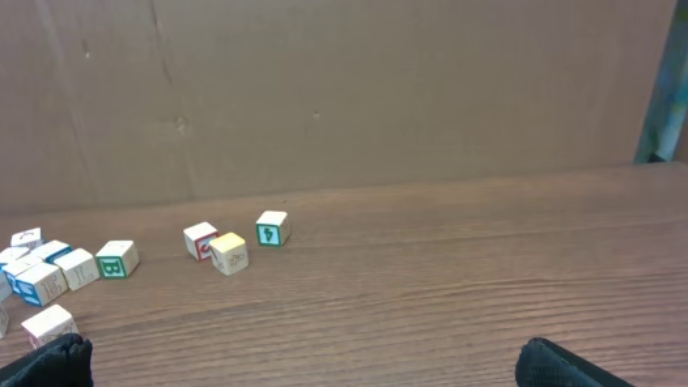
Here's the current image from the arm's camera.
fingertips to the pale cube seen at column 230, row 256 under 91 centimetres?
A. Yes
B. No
A.
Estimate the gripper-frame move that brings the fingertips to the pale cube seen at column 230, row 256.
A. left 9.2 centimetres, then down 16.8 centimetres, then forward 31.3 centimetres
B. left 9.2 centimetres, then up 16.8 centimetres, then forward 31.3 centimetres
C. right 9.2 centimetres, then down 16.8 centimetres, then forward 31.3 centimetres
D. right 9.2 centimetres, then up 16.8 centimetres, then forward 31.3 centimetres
A.
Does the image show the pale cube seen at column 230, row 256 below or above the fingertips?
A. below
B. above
B.
